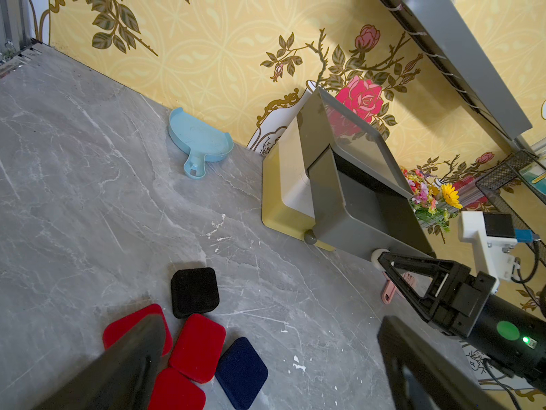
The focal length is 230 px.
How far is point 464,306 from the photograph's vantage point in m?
0.227

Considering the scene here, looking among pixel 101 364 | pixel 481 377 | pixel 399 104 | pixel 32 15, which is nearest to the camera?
pixel 101 364

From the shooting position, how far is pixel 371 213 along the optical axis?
43.7 centimetres

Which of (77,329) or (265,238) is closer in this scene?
(77,329)

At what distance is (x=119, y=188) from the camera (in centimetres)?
34.3

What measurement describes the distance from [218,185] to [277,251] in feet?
0.571

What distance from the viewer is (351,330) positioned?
0.459m

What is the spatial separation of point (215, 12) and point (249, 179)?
11.95 inches

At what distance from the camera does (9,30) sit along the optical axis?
0.373m

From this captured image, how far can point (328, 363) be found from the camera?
1.283 ft

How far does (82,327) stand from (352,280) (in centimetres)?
49.6

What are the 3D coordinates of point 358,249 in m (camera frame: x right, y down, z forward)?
(0.119, 0.058, 0.325)

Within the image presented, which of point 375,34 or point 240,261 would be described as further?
point 375,34

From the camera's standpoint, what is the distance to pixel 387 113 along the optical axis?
1.906 ft

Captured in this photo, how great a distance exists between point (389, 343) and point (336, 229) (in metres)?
0.210

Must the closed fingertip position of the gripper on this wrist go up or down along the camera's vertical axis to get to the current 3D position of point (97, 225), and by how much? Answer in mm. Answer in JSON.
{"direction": "up", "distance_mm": 22}

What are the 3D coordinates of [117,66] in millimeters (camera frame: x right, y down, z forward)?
(-318, -266, 453)

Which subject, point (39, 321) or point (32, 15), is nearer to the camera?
point (39, 321)

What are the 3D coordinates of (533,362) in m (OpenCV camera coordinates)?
(0.231, 0.130, 0.211)

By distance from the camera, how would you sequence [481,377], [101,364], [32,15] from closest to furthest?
[101,364]
[32,15]
[481,377]

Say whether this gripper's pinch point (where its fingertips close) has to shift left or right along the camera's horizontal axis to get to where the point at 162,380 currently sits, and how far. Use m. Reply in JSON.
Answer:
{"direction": "left", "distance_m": 0.114}

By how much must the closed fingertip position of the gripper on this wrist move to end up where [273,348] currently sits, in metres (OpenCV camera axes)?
(0.002, 0.154, 0.253)

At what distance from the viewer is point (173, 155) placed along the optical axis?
438 millimetres

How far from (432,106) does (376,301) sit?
471 mm

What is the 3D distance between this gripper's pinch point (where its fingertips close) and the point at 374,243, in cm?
25.9

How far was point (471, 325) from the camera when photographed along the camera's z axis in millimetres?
220

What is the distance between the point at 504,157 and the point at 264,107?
29.38 inches
